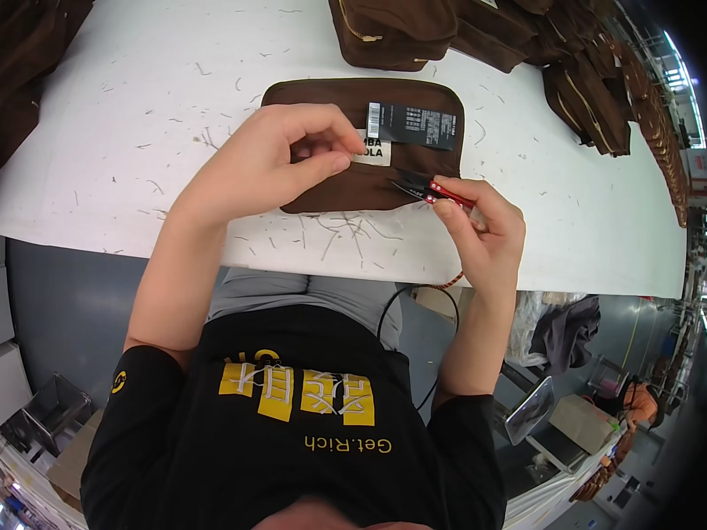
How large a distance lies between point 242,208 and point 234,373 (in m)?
0.157

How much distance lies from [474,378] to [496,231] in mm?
204

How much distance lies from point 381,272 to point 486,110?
0.989 ft

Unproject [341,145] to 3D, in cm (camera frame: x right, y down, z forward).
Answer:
(-0.8, -9.6, 20.4)

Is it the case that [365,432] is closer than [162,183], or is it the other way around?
[365,432]

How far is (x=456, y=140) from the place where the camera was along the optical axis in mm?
219

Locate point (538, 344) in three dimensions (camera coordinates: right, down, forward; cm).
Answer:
(49.3, 20.4, 57.1)

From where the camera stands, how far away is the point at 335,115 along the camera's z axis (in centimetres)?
17.0

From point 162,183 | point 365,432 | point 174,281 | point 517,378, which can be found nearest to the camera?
point 174,281

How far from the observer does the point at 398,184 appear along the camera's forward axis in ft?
0.720

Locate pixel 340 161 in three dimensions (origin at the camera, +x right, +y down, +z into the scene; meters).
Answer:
(-0.009, -0.081, 0.202)

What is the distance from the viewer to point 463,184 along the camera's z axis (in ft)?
0.678

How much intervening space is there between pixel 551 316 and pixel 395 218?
625mm

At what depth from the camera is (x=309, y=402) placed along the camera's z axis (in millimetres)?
238

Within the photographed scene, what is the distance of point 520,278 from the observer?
361mm

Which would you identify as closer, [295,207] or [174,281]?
[174,281]

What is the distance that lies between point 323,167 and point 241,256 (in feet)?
0.479

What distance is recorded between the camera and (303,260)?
0.294m

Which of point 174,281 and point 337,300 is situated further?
point 337,300

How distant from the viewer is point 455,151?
0.739 feet

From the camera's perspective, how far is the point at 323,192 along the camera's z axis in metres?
0.234

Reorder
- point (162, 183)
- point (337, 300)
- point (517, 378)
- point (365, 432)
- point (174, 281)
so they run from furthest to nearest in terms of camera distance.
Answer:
1. point (517, 378)
2. point (337, 300)
3. point (162, 183)
4. point (365, 432)
5. point (174, 281)

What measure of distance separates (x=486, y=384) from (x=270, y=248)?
1.090ft
